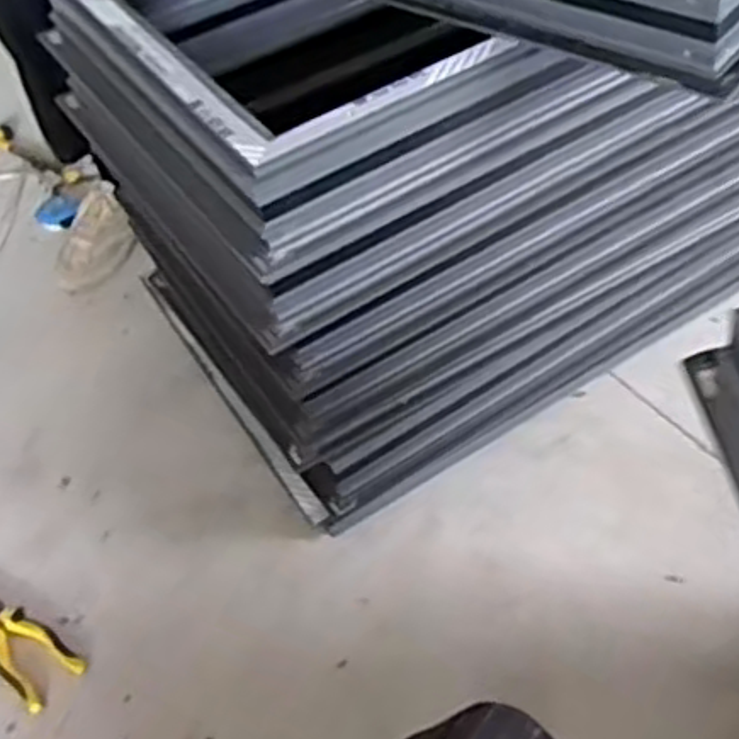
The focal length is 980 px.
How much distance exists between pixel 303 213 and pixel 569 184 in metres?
0.325

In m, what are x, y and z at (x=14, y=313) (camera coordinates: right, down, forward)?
(-0.527, -0.087, 1.585)

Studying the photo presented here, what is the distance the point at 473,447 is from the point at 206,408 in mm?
370

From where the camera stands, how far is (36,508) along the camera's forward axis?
52.02 inches

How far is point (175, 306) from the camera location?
4.591 feet

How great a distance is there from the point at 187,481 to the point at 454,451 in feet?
1.116

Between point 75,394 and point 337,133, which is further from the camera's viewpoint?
point 75,394

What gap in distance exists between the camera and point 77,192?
1746mm

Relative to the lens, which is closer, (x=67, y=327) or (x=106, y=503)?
(x=106, y=503)

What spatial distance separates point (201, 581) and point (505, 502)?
37.2 cm

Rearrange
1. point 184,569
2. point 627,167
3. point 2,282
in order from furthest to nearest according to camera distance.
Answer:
1. point 2,282
2. point 184,569
3. point 627,167

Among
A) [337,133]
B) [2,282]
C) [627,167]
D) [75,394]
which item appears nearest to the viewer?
[337,133]

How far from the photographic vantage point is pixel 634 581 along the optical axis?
1113 mm

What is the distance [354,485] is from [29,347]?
0.645m

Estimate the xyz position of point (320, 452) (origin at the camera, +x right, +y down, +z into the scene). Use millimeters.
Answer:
(-48, 89, 1087)

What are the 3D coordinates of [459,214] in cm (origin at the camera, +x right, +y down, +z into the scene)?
(8.9, -14.9, 93.7)

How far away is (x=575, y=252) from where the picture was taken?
3.595 ft

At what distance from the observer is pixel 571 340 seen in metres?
1.213

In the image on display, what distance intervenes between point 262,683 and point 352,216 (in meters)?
0.528

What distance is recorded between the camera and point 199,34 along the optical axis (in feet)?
3.909

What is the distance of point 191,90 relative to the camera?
2.869 feet

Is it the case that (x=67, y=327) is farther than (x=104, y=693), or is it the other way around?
(x=67, y=327)

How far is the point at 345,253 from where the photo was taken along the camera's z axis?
884mm
